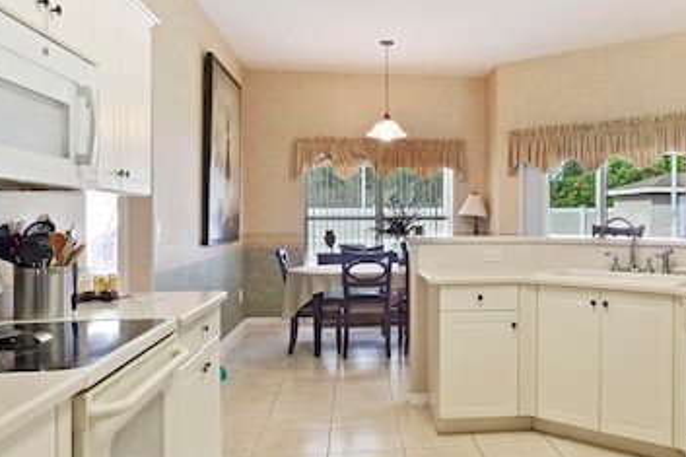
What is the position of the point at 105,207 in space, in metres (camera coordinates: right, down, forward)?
(-1.20, -0.11, 3.42)

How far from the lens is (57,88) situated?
201cm

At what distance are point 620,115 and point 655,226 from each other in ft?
3.67

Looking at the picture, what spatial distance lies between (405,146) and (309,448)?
14.1 feet

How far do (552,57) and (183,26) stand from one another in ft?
11.4

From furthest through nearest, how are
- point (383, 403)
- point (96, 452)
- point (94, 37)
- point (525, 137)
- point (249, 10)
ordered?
point (525, 137) > point (249, 10) > point (383, 403) > point (94, 37) > point (96, 452)

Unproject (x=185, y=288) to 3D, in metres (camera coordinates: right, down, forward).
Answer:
(-1.07, 0.43, 4.52)

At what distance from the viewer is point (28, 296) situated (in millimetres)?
2287

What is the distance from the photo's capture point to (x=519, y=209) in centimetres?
624

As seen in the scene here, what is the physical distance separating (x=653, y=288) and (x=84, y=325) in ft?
7.91

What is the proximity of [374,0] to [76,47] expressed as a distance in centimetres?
302

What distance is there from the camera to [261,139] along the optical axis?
7071 mm

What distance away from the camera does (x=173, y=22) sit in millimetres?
4334

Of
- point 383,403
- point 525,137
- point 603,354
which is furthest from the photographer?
point 525,137

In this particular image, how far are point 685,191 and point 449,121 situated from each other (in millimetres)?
2806

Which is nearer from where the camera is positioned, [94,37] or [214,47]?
[94,37]

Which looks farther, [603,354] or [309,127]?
[309,127]

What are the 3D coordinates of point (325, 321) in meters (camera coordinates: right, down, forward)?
(-0.13, 0.83, 5.47)

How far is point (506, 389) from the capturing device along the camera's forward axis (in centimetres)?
332

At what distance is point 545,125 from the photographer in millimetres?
5940

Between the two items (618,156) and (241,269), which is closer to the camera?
(618,156)

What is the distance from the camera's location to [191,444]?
241 cm

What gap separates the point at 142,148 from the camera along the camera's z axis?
9.85ft
